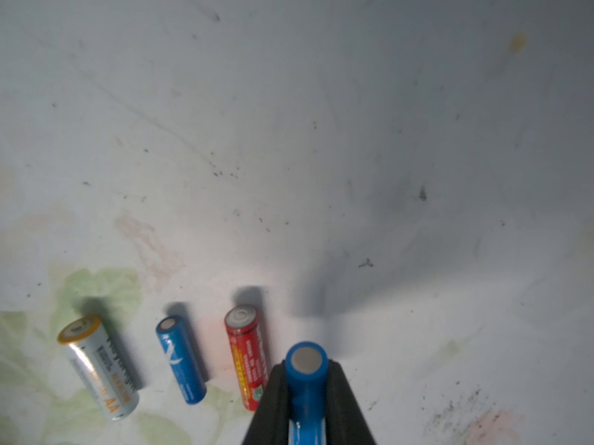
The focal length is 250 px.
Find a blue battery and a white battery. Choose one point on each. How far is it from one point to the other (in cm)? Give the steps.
Blue battery: at (172, 336), depth ≈ 10.4 cm
White battery: at (90, 349), depth ≈ 10.3 cm
Offset across the image ≈ 3.4 cm
Depth offset = 10.4 - 10.3 = 0.1 cm
Straight-line distance = √(offset across the image² + depth offset²) = √(3.4² + 0.1²) = 3.4 cm
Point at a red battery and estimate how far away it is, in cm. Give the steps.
Position in the image: (241, 320)
Opposite edges: (234, 360), (264, 354)
Span in the image = √((264 - 234)² + (360 - 354)²) = 31 px
Actual span ≈ 1.3 cm
Distance from the camera = focal length × actual span / span in the image = 250 × 1.3 / 31 = 10.5 cm
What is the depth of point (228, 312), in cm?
10.5
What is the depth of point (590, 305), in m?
0.11
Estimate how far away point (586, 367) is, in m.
0.13
